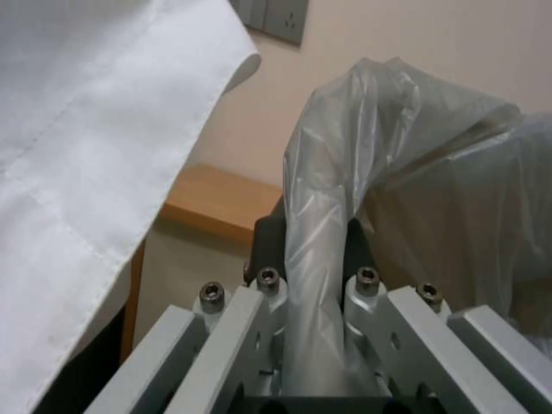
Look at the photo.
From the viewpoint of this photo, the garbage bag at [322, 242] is 0.104 m away.
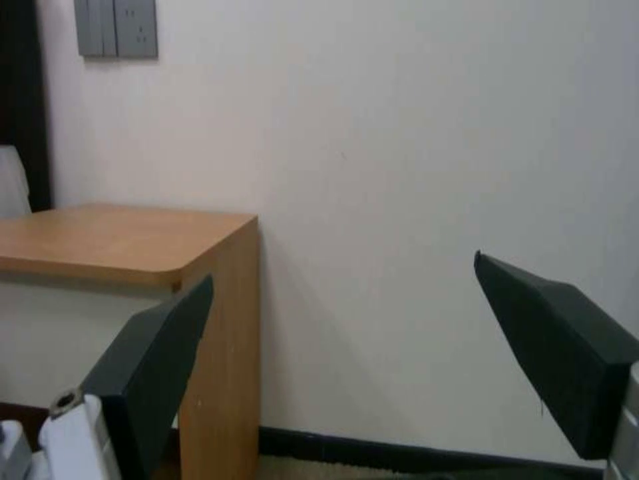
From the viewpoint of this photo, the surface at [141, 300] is 0.388 m away.
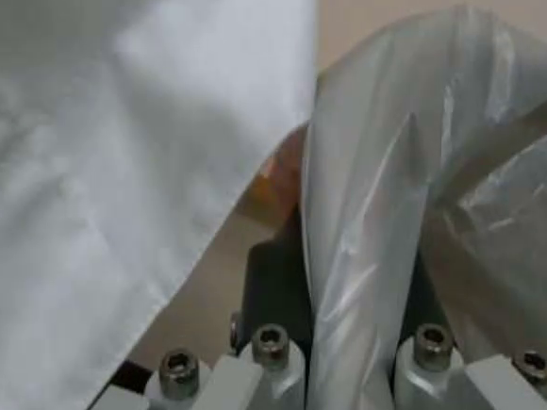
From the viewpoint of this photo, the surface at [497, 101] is 0.112 m away.
